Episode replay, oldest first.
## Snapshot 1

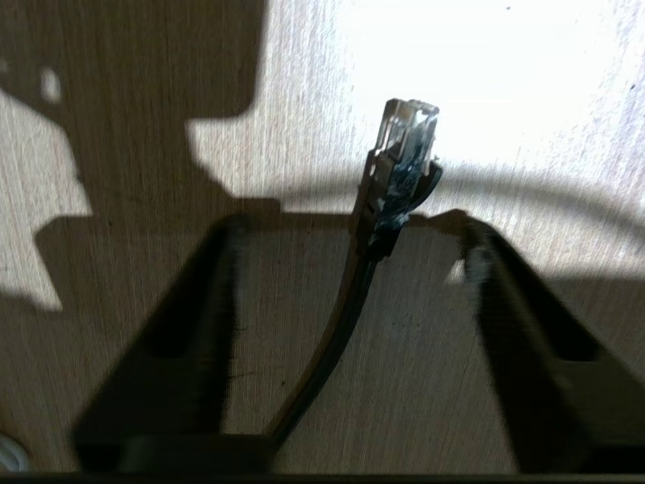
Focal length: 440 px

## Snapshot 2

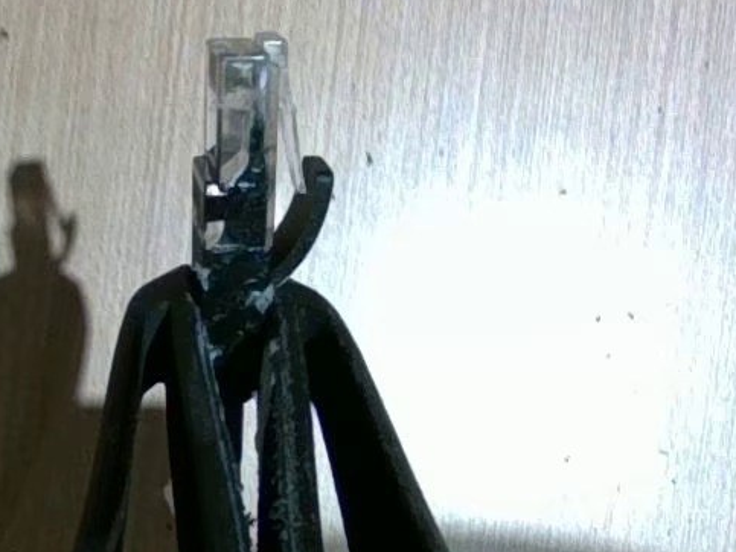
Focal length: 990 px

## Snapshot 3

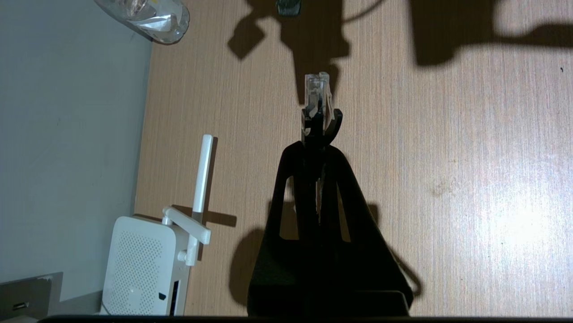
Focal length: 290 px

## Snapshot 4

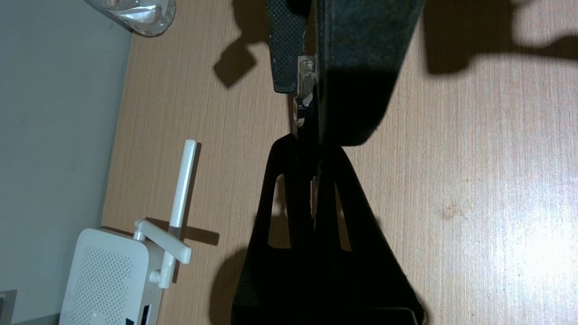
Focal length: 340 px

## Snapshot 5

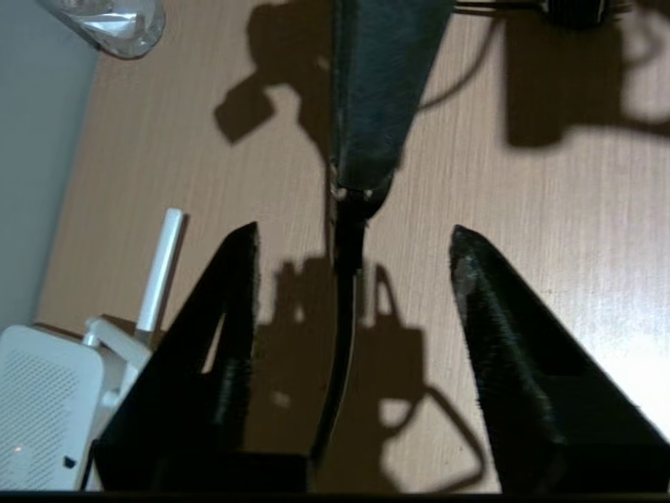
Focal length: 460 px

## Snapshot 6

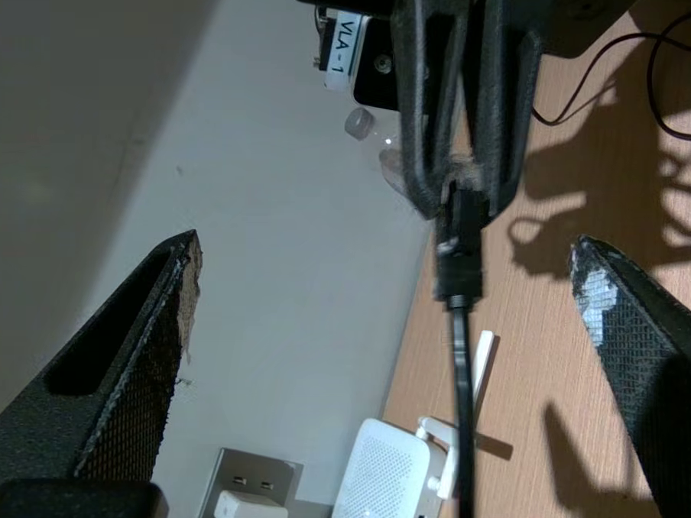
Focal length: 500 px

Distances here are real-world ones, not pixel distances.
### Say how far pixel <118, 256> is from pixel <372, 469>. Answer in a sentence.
Pixel <118, 256> and pixel <372, 469> sit about 33.6 cm from each other.

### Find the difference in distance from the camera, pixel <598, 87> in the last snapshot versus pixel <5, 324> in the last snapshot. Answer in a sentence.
From the camera, pixel <598, 87> in the last snapshot is more distant than pixel <5, 324> in the last snapshot by 9.6 cm.

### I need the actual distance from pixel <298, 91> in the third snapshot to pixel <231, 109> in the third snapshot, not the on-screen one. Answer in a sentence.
The estimated distance from pixel <231, 109> in the third snapshot to pixel <298, 91> in the third snapshot is 9.8 cm.

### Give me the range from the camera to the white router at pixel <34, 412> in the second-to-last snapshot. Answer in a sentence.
Along the camera's viewing axis, the white router at pixel <34, 412> in the second-to-last snapshot is 33.4 cm out.

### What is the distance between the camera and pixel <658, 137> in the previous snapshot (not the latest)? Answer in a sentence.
The z-distance from the camera to pixel <658, 137> in the previous snapshot (not the latest) is 29.6 cm.

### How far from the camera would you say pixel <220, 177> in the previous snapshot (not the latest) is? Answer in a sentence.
The distance from the camera to pixel <220, 177> in the previous snapshot (not the latest) is 38.1 cm.

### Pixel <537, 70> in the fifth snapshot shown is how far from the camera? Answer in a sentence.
The range from the camera to pixel <537, 70> in the fifth snapshot shown is 32.5 cm.

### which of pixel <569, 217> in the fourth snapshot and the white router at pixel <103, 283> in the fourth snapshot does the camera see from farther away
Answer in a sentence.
For pixel <569, 217> in the fourth snapshot versus the white router at pixel <103, 283> in the fourth snapshot, the deeper object is the white router at pixel <103, 283> in the fourth snapshot.

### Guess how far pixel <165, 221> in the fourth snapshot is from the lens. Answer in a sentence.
Pixel <165, 221> in the fourth snapshot has a depth from the camera of 40.3 cm.

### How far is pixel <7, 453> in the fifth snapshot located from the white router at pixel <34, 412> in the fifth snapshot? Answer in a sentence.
The 3D distance between pixel <7, 453> in the fifth snapshot and the white router at pixel <34, 412> in the fifth snapshot comes to 4.0 cm.

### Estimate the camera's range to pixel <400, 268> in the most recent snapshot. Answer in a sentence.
The camera sees pixel <400, 268> in the most recent snapshot at a depth of 62.4 cm.

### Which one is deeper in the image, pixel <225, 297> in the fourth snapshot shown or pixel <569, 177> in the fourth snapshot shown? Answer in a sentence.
Of pixel <569, 177> in the fourth snapshot shown and pixel <225, 297> in the fourth snapshot shown, the one sitting further away is pixel <225, 297> in the fourth snapshot shown.

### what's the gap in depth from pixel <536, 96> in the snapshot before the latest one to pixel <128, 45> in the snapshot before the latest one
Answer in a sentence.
Measured from the camera, pixel <128, 45> in the snapshot before the latest one sits behind pixel <536, 96> in the snapshot before the latest one by 8.5 cm.

